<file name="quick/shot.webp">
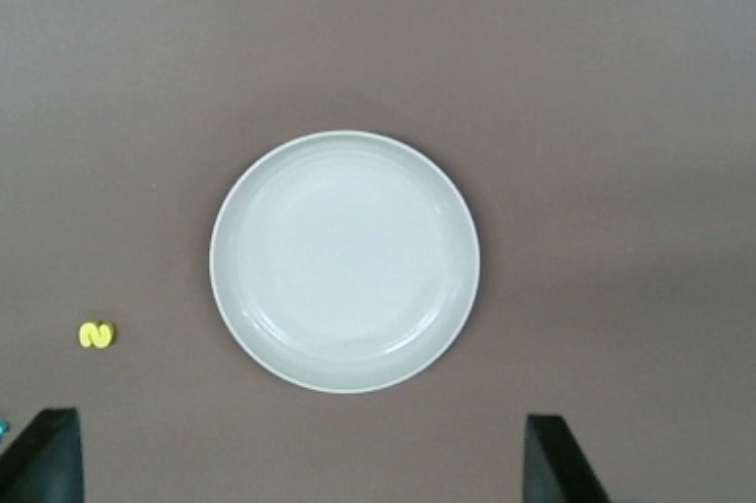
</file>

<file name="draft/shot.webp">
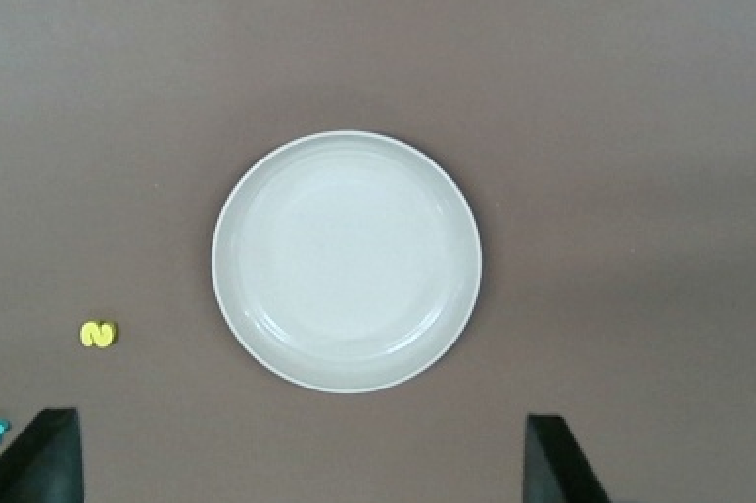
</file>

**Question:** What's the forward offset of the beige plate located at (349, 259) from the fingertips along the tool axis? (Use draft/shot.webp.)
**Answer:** 40.7 cm.

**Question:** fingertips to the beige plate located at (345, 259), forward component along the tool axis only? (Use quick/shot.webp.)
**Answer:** 40.8 cm.

